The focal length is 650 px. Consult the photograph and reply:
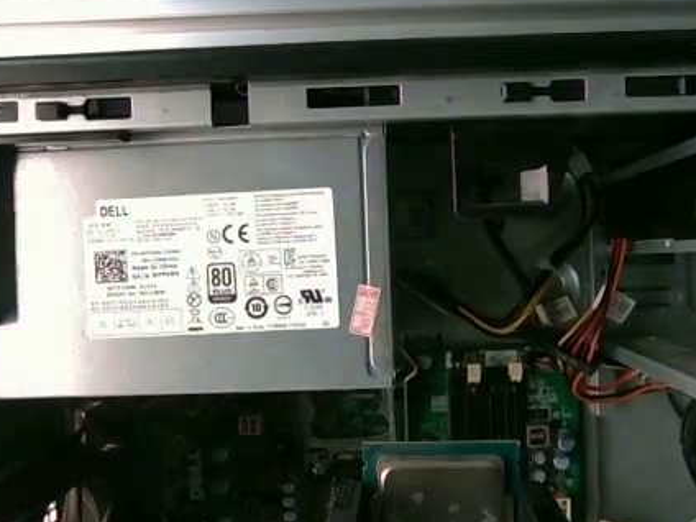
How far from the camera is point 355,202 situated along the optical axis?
0.646 feet

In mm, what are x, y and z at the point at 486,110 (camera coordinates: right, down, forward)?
(40, -43, 184)

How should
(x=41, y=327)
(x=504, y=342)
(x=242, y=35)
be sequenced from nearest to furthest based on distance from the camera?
1. (x=41, y=327)
2. (x=504, y=342)
3. (x=242, y=35)

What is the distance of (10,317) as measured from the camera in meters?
0.206

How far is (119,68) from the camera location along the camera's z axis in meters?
0.190

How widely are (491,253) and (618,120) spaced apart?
0.157m

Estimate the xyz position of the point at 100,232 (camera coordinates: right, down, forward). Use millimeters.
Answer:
(-75, -9, 204)

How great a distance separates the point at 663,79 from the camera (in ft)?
0.592

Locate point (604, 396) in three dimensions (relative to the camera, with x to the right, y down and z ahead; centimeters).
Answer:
(12.9, 6.8, 31.6)

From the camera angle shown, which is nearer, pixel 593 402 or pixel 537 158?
pixel 537 158

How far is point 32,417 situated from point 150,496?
9.5cm

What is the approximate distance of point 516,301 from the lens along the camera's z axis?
342 mm

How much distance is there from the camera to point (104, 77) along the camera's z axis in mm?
191

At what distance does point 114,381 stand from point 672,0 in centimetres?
33.4

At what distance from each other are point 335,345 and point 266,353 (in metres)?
0.021

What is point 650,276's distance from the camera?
329 mm

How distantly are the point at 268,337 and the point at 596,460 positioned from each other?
22.5 cm

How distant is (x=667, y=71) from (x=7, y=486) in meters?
0.263

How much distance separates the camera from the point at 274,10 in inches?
14.16

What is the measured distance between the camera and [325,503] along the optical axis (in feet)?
1.106

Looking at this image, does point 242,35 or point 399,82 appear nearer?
point 399,82

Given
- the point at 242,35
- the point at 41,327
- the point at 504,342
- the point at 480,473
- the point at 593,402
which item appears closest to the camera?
the point at 480,473

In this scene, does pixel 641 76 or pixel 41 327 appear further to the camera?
pixel 41 327
